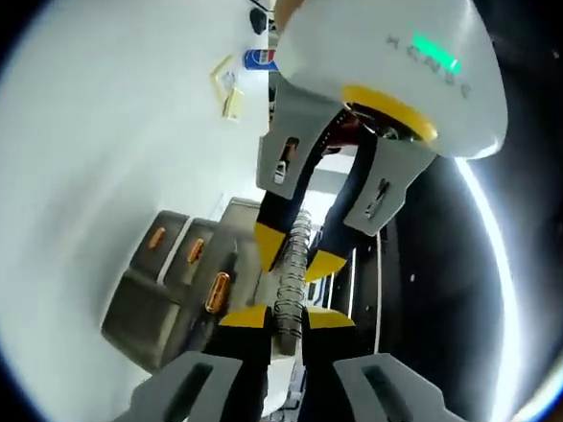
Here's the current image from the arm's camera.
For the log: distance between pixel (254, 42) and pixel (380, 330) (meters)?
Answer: 3.82 metres
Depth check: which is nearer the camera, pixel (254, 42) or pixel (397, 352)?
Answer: Pixel (254, 42)
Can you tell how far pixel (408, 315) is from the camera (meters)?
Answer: 2.19 metres
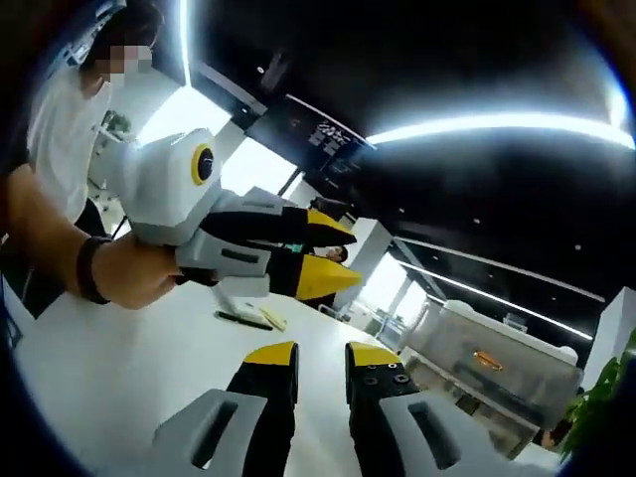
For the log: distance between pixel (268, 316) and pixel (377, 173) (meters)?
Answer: 3.21 metres
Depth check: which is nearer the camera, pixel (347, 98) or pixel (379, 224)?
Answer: Pixel (347, 98)
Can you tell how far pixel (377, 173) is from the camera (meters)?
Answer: 3.18 metres
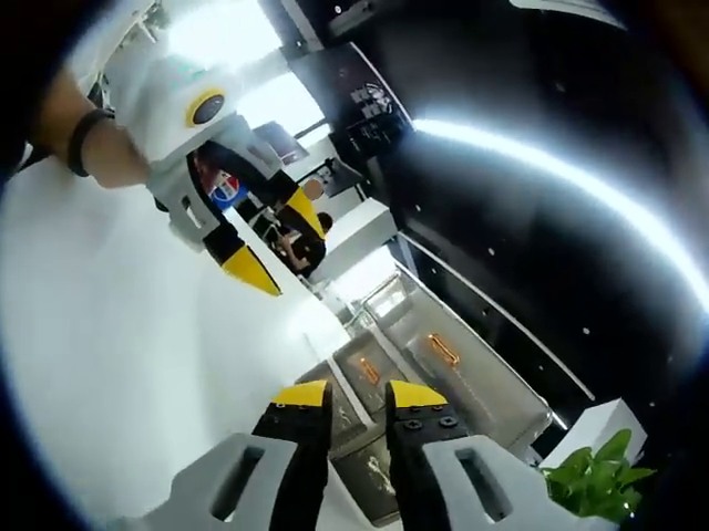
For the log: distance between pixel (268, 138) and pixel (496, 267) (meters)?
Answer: 3.09 metres
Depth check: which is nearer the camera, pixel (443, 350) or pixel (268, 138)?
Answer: Pixel (443, 350)
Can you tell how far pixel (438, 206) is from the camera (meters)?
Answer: 3.24 metres
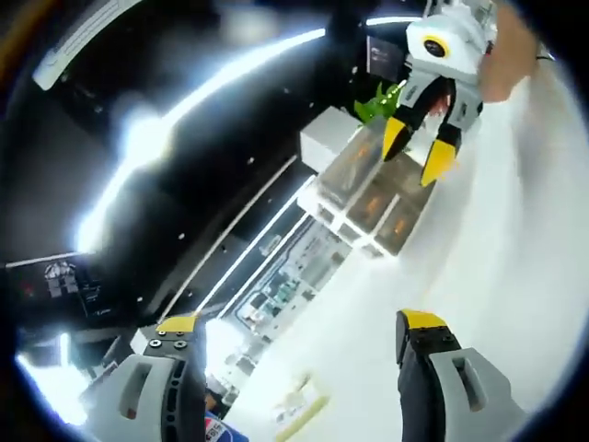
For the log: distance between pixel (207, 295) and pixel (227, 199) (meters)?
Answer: 2.72 metres
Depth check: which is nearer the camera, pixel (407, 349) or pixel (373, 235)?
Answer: Pixel (407, 349)
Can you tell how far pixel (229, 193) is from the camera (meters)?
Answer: 3.15 metres
